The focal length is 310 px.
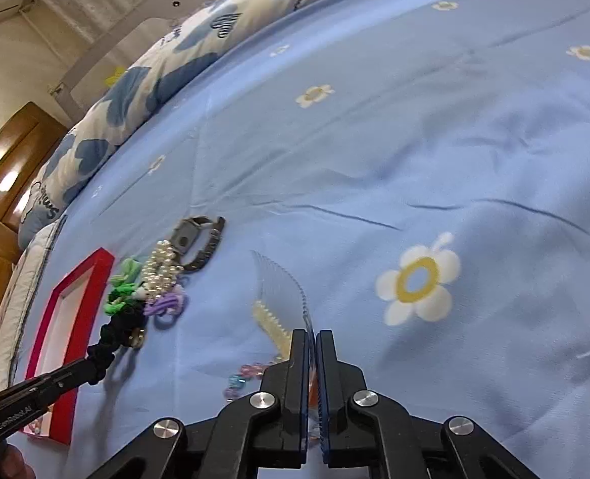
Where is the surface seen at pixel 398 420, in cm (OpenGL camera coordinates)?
(2.6, -4.6, -6.6)

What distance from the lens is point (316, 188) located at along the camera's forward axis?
0.24 metres

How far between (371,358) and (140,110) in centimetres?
98.1

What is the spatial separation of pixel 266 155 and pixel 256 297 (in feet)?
0.57

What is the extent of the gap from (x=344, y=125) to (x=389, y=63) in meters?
0.13

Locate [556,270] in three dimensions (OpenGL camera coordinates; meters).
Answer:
(0.121, -0.012, -0.106)

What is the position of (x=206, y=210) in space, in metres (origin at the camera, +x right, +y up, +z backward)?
(-0.094, 0.032, -0.323)

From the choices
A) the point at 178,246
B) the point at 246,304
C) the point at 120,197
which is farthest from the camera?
the point at 120,197

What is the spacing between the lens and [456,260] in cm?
13.2

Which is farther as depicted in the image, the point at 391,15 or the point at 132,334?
the point at 391,15

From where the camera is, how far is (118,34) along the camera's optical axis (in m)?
1.19

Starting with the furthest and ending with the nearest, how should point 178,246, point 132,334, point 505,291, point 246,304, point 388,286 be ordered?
point 178,246
point 132,334
point 246,304
point 388,286
point 505,291

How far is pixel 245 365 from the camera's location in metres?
0.18

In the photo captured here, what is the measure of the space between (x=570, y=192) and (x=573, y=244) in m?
0.03

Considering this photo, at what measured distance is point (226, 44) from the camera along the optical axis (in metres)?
0.74

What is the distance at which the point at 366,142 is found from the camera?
0.25m

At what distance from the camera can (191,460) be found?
0.198 feet

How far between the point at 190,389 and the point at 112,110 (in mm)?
967

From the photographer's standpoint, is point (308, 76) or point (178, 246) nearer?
point (178, 246)

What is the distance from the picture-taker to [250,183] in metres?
0.30

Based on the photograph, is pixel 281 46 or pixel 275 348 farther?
pixel 281 46

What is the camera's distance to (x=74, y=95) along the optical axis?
136.8 cm

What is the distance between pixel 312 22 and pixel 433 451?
0.79 meters
